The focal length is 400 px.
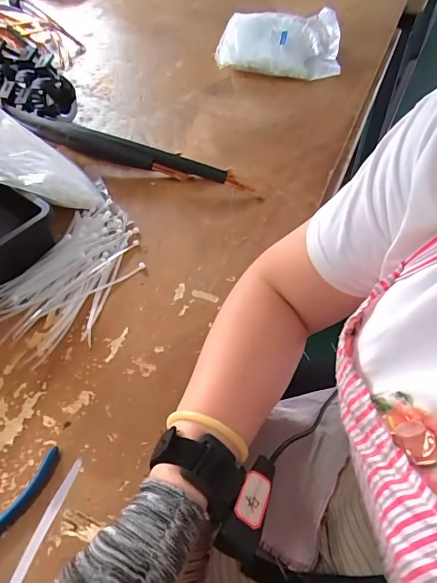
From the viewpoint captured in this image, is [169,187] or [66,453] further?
[169,187]

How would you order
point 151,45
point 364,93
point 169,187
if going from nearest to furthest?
point 169,187, point 364,93, point 151,45

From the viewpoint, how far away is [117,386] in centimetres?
39.9

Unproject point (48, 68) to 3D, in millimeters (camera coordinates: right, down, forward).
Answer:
(-284, -373, 659)

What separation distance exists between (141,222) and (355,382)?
0.37 meters

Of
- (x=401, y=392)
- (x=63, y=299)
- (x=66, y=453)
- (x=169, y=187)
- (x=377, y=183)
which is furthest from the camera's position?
(x=169, y=187)

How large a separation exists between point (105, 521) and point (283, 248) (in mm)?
281

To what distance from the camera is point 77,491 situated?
34.4 cm

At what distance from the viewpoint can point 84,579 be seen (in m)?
0.24

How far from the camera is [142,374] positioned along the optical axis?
40.6cm

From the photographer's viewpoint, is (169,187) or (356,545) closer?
(356,545)

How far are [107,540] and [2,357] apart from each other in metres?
0.25

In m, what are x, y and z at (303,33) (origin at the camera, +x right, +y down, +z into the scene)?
(0.164, -0.500, 0.761)

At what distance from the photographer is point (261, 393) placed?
0.34 meters

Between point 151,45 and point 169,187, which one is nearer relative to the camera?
point 169,187

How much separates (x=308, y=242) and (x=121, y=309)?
0.23 m

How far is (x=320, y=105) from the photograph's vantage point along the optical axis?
668mm

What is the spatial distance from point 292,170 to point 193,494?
0.45 metres

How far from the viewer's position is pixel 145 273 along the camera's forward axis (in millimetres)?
483

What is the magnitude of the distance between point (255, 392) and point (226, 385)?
0.03 metres

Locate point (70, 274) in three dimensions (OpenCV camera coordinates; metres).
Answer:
(-0.178, -0.021, 0.474)

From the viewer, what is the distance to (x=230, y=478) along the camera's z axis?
0.30 meters

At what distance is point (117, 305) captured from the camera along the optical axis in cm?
45.1
